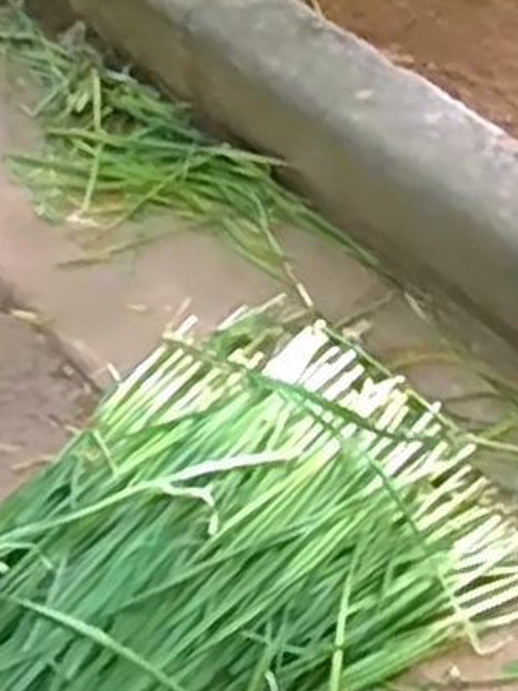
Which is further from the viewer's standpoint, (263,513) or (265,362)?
(265,362)

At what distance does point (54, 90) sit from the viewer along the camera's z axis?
114.8 centimetres

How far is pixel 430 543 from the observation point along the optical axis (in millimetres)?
818

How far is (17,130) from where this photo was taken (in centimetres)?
112.3

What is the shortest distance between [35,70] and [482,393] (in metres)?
0.57

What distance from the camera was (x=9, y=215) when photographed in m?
1.06

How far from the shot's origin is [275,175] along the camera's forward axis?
1.07 m

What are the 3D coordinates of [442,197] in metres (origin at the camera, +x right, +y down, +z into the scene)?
(0.145, -0.117, 0.903)

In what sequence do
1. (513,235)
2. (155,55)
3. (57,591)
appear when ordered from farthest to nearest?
(155,55) → (513,235) → (57,591)

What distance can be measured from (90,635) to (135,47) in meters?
0.59

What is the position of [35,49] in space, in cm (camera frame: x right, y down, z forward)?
(-23.0, -30.6, 118.9)

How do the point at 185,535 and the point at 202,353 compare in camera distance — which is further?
the point at 202,353

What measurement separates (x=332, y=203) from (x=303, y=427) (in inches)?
10.52

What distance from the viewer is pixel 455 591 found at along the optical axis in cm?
80.1

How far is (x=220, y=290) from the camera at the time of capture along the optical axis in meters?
0.99

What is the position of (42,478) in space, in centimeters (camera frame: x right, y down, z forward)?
(-15.3, 9.3, 84.4)

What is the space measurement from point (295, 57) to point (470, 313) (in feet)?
0.85

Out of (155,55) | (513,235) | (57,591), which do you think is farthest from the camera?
(155,55)

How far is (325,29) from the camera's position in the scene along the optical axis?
3.216 ft

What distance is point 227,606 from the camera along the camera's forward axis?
748 millimetres

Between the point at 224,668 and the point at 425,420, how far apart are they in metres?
0.23

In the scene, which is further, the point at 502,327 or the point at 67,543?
the point at 502,327
